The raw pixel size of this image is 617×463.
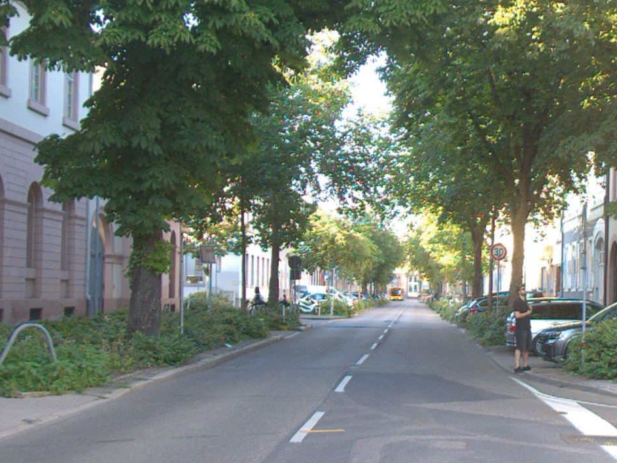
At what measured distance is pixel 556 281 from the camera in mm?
64095

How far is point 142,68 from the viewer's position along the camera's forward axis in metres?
22.5

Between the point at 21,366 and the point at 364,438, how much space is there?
6728 millimetres

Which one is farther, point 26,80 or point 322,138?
point 322,138

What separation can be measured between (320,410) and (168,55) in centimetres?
716

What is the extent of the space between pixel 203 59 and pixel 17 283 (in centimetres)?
1268

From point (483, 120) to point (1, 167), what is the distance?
14206 mm

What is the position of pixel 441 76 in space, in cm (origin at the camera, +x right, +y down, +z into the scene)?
(366, -405, 2896)

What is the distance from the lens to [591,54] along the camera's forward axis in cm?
2028

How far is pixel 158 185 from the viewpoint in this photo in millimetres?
21459

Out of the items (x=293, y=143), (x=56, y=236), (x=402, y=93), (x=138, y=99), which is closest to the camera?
(x=138, y=99)

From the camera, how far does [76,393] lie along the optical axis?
16.4 m

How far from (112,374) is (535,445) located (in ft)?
32.4

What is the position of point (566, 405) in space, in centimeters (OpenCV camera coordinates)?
(386, 248, 1543)

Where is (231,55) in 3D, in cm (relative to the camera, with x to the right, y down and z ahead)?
(-147, -326, 2119)

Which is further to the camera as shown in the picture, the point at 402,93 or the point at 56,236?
the point at 56,236

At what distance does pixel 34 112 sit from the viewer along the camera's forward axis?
32560mm

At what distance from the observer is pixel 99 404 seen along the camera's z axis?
15.6 meters

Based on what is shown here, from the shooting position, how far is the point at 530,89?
1053 inches

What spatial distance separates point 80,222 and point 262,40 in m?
18.9

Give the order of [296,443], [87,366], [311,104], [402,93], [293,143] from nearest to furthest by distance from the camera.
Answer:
1. [296,443]
2. [87,366]
3. [402,93]
4. [293,143]
5. [311,104]

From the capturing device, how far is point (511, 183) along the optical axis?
36.7 m

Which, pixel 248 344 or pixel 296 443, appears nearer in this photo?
pixel 296 443
